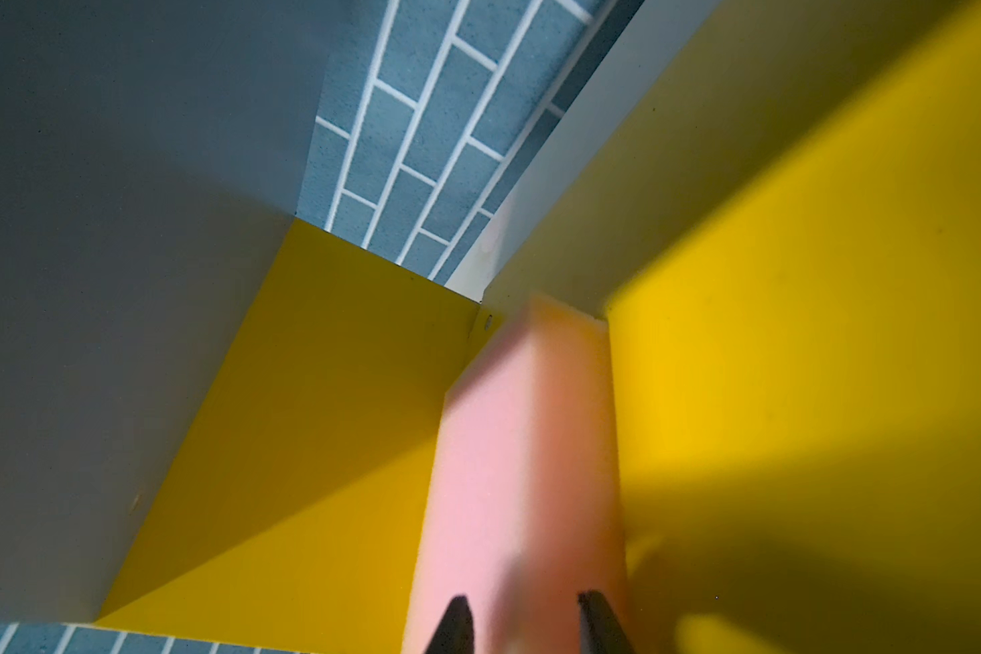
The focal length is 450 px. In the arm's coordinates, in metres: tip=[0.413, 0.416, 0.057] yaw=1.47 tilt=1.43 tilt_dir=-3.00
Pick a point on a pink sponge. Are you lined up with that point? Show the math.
Pink sponge: at (524, 543)
Going straight down, the gripper lands at: (514, 615)
Offset right in the picture ~ 0.010 m
Offset up in the picture ~ 0.009 m
Picture right, in the arm's axes = (cos(yaw), sin(yaw)) = (cos(1.47), sin(1.47)) = (0.101, 0.995)
Picture up, in the arm's axes = (-sin(yaw), cos(yaw)) = (-0.995, 0.101)
Move = offset right * picture right + offset up * picture up = 0.010 * (0.101, 0.995) + 0.009 * (-0.995, 0.101) = (-0.008, 0.011) m
Target = tip + move = (0.413, 0.416) + (-0.008, 0.011) = (0.405, 0.427) m
Length of the move = sqrt((-0.008)**2 + 0.011**2) = 0.014 m
Lined up (within 0.02 m)? 0.014 < 0.02, so yes
